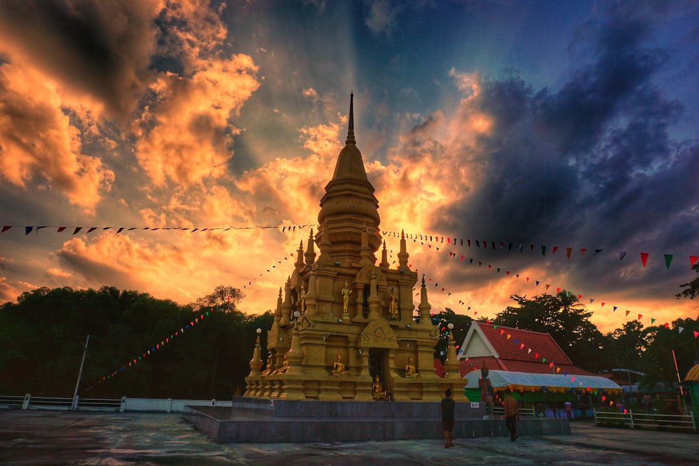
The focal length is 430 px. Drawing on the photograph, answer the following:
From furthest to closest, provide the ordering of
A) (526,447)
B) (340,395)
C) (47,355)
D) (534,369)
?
(47,355) > (534,369) > (340,395) > (526,447)

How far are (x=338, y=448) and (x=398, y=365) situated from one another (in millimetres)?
8464

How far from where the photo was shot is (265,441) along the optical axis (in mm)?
12352

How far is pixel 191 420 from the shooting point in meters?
19.4

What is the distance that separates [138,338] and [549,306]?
42262 millimetres

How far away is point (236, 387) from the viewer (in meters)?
43.4

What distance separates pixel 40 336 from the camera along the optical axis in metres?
38.5

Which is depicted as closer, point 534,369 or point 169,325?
point 534,369

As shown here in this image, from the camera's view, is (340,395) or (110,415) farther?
(110,415)

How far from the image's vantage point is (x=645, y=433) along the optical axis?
18.6 metres

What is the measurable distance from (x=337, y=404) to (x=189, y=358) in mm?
27662

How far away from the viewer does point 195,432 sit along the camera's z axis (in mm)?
15438

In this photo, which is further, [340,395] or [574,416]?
[574,416]

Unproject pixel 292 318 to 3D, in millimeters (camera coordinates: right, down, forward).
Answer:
(-2936, 4446, 22484)

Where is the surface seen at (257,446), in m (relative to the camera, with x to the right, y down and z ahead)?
(-2.47, 5.71, 11.60)

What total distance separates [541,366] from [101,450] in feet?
96.8

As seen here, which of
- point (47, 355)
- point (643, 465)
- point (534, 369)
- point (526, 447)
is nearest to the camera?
point (643, 465)

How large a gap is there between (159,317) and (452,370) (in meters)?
32.5

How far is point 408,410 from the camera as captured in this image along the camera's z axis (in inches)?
667

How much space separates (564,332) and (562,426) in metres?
33.5

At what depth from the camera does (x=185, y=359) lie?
39.1 m

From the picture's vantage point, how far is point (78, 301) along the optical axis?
4088 cm

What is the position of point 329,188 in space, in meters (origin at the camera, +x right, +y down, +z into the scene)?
(-1.12, -2.55, 24.58)
